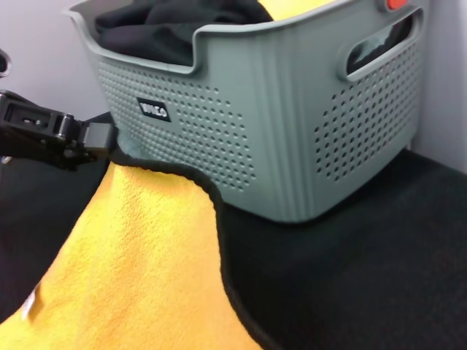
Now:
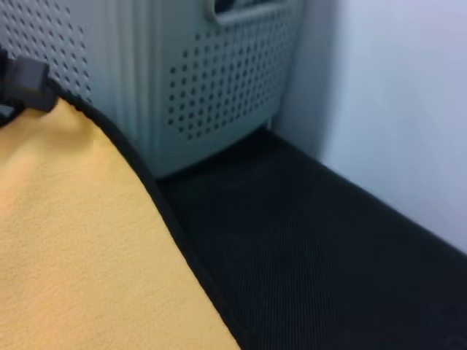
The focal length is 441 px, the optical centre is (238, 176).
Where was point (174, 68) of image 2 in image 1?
[317, 128]
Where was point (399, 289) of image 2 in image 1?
out of view
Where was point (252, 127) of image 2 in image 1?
[394, 153]
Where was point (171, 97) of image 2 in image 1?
[318, 150]
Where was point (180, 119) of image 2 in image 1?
[327, 166]
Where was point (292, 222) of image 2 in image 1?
[451, 246]
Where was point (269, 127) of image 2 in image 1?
[409, 148]
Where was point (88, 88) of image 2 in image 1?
[249, 155]
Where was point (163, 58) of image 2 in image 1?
[307, 123]
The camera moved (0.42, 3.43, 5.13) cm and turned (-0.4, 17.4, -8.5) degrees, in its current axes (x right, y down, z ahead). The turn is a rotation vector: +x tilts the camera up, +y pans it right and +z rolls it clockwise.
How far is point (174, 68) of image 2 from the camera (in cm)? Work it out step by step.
In image 1: (317, 128)
Lens distortion: small
Corrected for the turn = (317, 128) rotated by (0.4, -17.4, 8.5) degrees = (189, 128)
Disparity in y = 128 − 68 = 60 px
Pixels from centre = 128 − 176 = -48 px
Depth = (focal length × move down − pixels from centre × move ahead) / disparity = (441 × 3.43 − (-48) × 5.13) / 60 = (1512.63 − (-246.24)) / 60 = 1758.87 / 60 = 29.3 cm
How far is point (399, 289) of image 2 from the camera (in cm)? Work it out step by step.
In image 1: out of view, so can't triangulate
Depth by eye ≈ 29.3 cm
